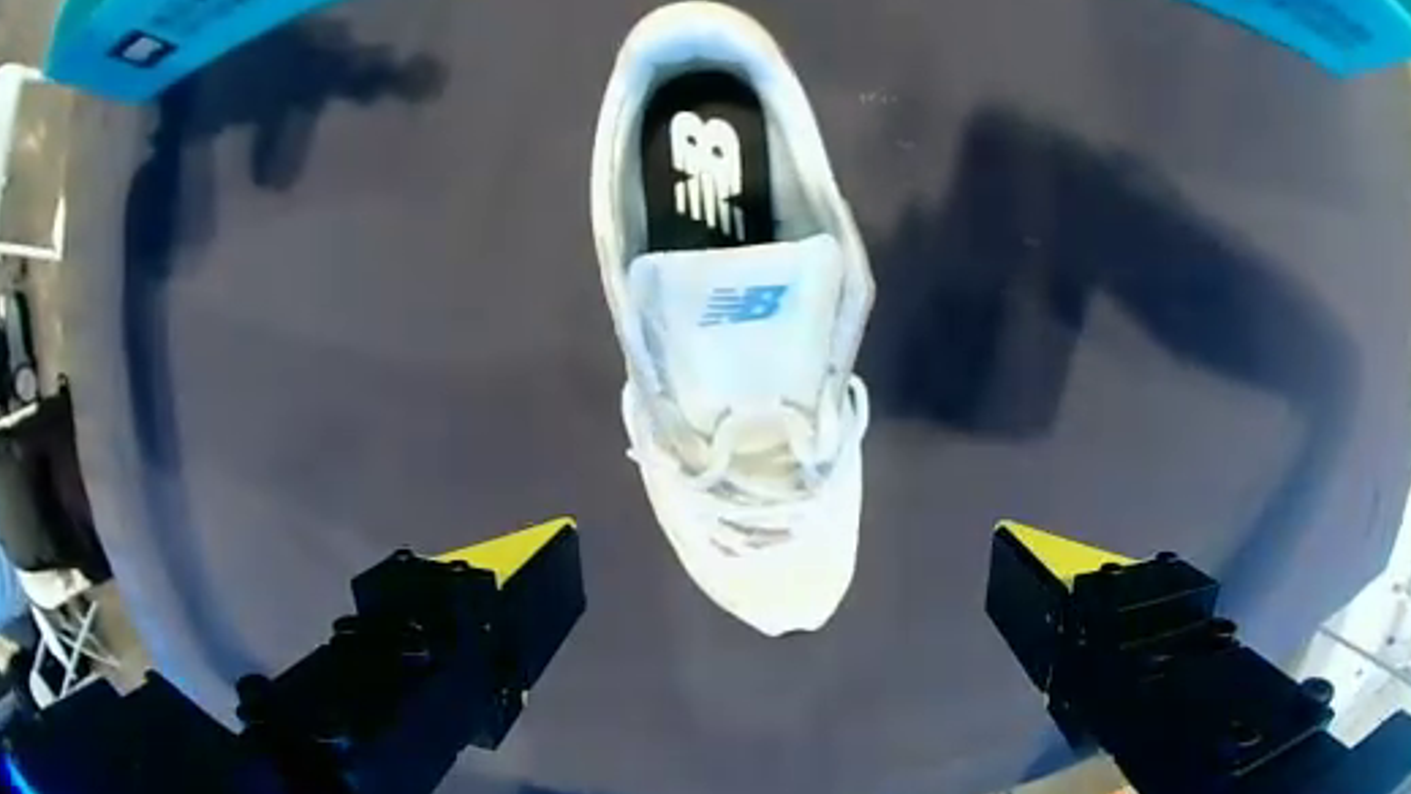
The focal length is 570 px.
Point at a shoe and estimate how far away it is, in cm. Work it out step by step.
Location: (729, 363)
Edges: (618, 337), (873, 296)
Apparent span = √((873 - 618)² + (337 - 296)²) = 258 px
Physical span ≈ 8.5 cm
Depth = focal length × physical span / apparent span = 570 × 8.5 / 258 = 18.8 cm
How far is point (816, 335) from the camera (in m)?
0.182
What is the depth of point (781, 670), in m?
0.312
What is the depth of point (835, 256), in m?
0.172
